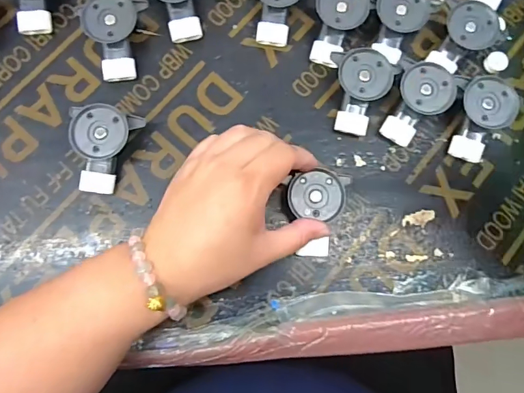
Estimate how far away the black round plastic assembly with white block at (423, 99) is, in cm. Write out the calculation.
Endpoints: (440, 65), (399, 146)
Real span ≈ 7.5 cm
Apparent span = √((440 − 399)² + (146 − 65)²) = 91 px
Focal length ≈ 430 px
Depth = focal length × real span / apparent span = 430 × 7.5 / 91 = 35.4 cm
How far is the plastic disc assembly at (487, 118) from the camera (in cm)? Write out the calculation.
Endpoints: (497, 78), (473, 163)
Real span ≈ 7.3 cm
Apparent span = √((497 − 473)² + (163 − 78)²) = 88 px
Depth = focal length × real span / apparent span = 430 × 7.3 / 88 = 35.7 cm
